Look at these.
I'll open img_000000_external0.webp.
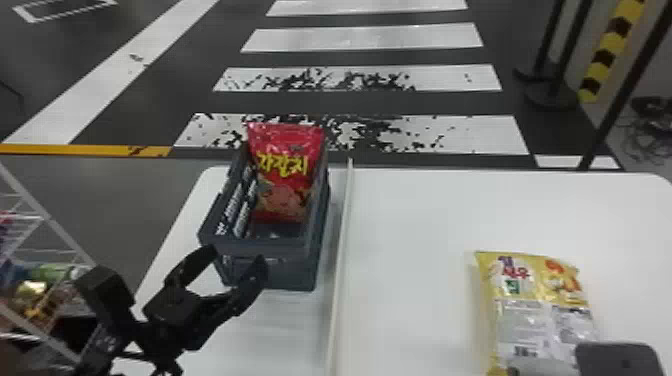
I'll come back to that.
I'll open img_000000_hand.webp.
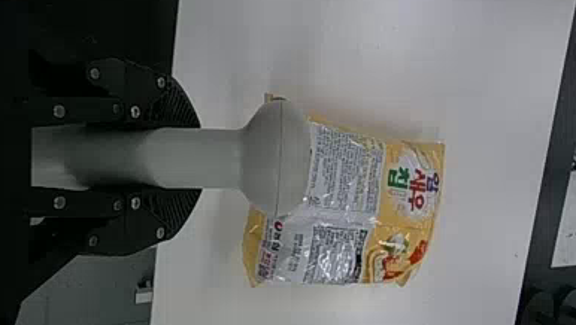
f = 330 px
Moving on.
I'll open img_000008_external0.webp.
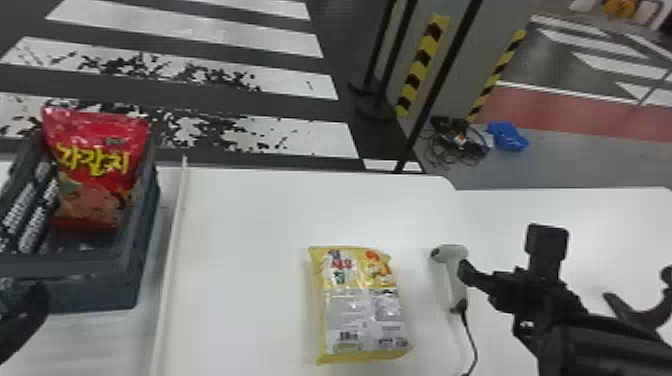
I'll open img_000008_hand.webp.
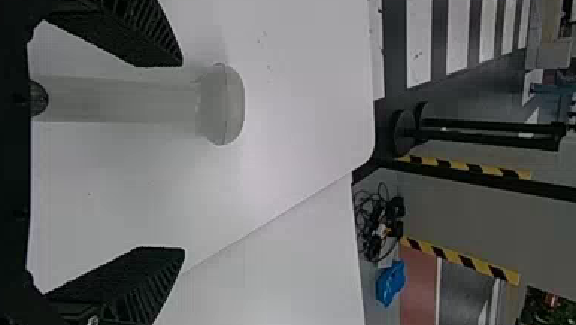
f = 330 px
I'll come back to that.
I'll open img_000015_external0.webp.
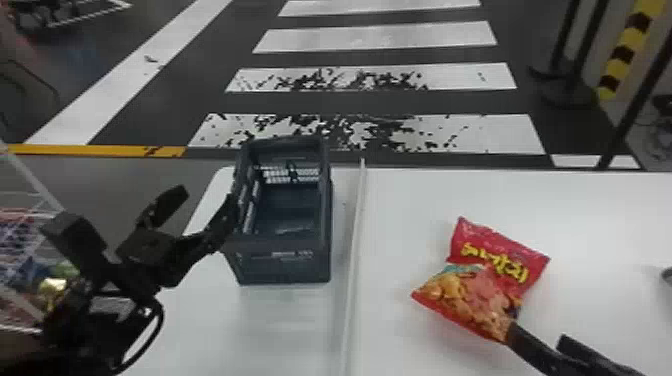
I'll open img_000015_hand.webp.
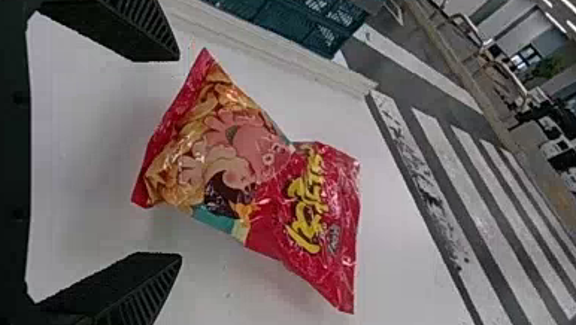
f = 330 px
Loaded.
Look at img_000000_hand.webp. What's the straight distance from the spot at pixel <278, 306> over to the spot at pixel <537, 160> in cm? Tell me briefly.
Estimated: 47.9 cm.
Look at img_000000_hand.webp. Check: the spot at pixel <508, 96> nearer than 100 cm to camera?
Yes
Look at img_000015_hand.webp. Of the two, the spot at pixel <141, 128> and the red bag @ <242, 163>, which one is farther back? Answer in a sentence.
The spot at pixel <141, 128>, it's more distant.
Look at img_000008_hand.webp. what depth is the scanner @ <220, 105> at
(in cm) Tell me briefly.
Roughly 24.0 cm from the viewpoint.
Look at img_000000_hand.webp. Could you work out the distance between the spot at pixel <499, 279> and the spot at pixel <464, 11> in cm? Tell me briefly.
Roughly 42.9 cm in a straight line.
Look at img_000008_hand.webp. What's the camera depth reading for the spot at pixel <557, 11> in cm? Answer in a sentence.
I'd estimate 536.3 cm.
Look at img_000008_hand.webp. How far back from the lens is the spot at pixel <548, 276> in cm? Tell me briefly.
About 179.4 cm from the camera.
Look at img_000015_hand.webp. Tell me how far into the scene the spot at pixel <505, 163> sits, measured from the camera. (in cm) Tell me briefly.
Roughly 464.6 cm from the viewpoint.
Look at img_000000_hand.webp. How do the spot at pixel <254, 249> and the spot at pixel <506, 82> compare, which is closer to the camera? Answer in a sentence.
That's the spot at pixel <254, 249>.
